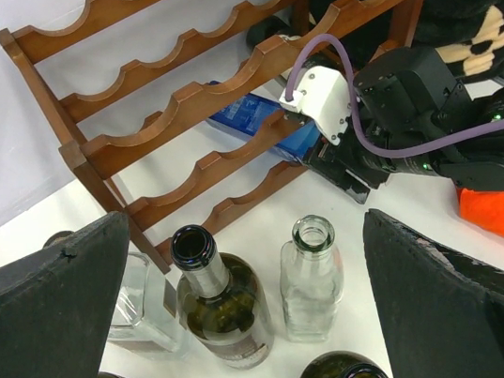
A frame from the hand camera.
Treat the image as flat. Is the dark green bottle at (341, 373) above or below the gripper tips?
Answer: Below.
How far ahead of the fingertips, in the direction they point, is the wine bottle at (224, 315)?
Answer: About 3.3cm.
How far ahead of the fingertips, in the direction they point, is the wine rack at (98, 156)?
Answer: About 14.9cm.
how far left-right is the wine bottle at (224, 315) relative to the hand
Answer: 1.8cm left.
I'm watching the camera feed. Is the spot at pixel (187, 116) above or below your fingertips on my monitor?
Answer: Above.
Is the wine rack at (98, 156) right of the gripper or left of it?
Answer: Left.
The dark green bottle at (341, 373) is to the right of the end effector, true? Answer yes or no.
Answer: Yes.
